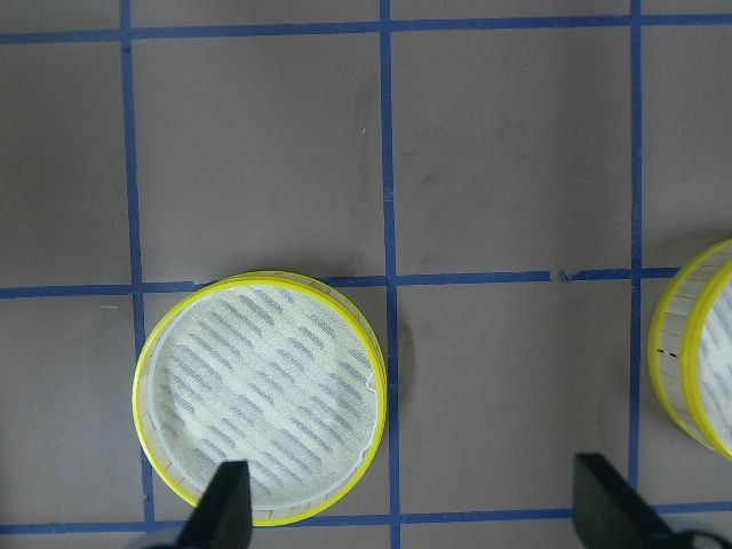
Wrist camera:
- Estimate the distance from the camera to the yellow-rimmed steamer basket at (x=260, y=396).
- around 49.3 cm
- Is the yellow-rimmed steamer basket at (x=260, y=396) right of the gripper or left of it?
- left
